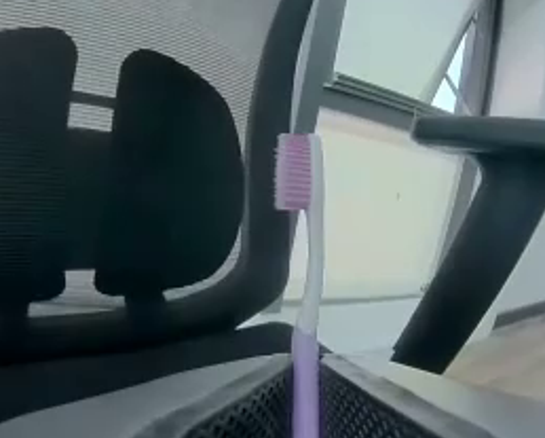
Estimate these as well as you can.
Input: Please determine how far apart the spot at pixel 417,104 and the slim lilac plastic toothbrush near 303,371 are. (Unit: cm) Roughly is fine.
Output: 128 centimeters
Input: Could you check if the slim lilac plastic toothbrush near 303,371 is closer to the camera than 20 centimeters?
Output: yes
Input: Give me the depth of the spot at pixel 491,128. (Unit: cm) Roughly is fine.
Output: 20 centimeters
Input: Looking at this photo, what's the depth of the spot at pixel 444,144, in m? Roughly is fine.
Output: 0.24 meters
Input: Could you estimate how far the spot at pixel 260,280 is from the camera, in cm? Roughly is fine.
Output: 40 centimeters
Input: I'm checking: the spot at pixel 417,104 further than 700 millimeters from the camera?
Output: yes
